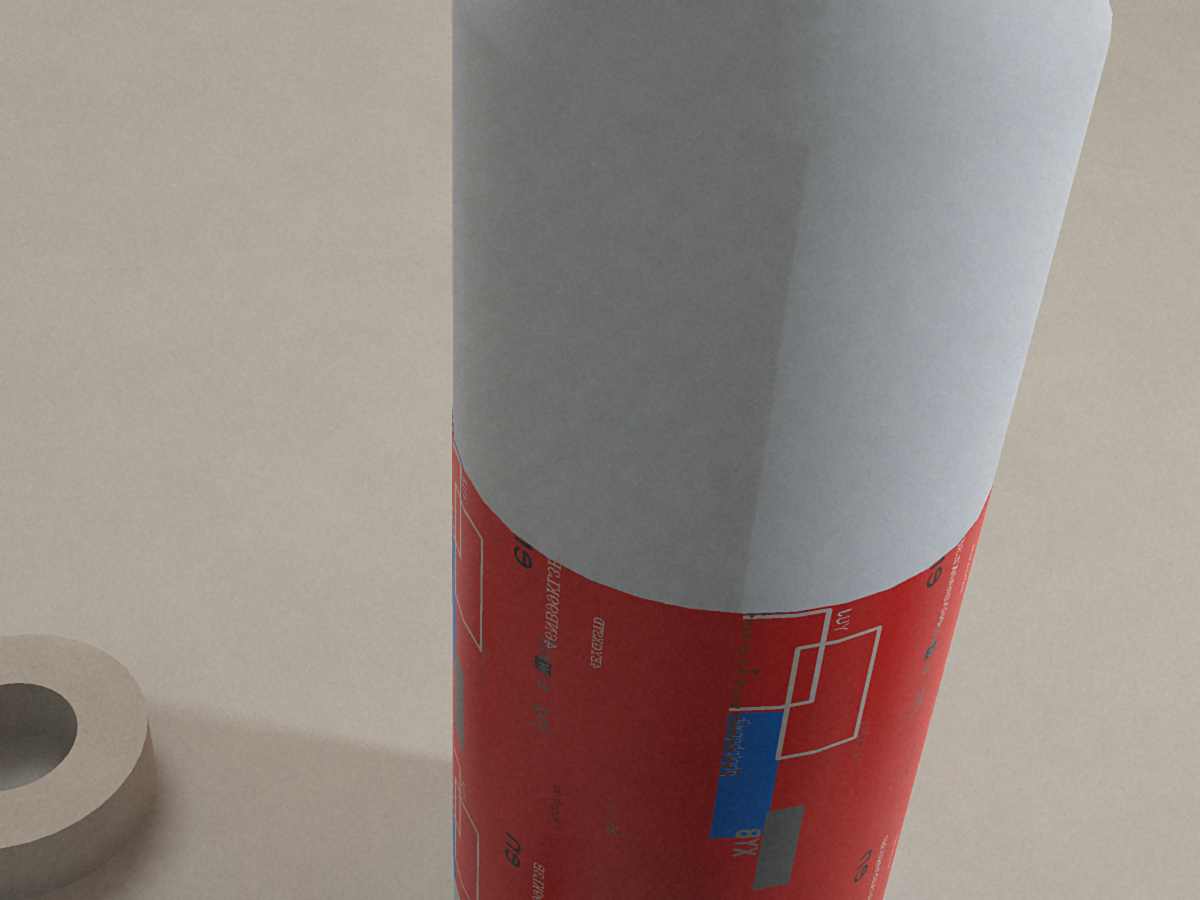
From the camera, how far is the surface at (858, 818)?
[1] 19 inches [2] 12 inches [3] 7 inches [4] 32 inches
2
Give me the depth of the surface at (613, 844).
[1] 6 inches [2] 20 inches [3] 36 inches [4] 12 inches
4
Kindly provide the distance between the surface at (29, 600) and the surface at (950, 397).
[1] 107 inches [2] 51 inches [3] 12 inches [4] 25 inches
3
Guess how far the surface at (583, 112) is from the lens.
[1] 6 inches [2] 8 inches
2
